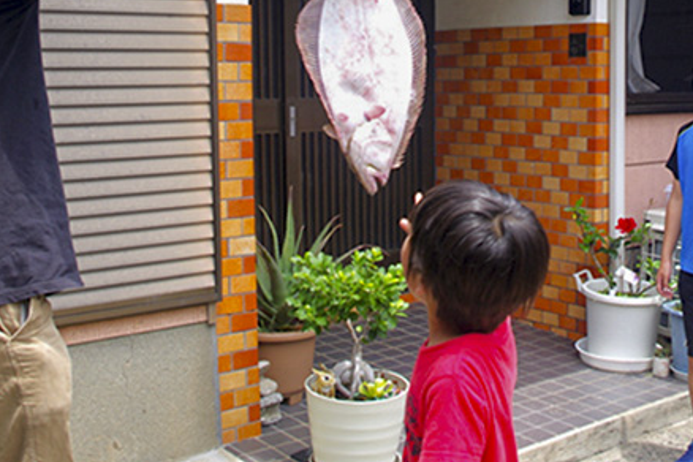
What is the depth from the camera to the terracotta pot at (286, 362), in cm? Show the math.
Edges: (291, 330), (291, 404)
Real size parallel to the image plane ≈ 33.4 cm
Apparent size = 404 - 330 = 74 px
Focal length ≈ 960 px
Distance = focal length · real size / apparent size = 960 · 33.4 / 74 = 433.3 cm
